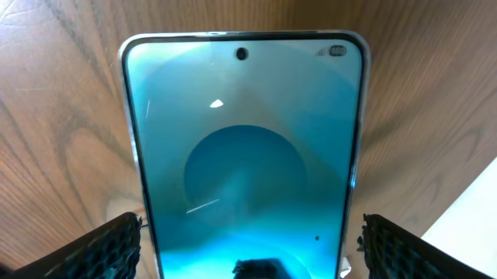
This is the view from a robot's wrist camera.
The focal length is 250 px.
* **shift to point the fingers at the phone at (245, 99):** Left 0.0 centimeters, up 5.1 centimeters
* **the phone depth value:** 7.1 centimeters
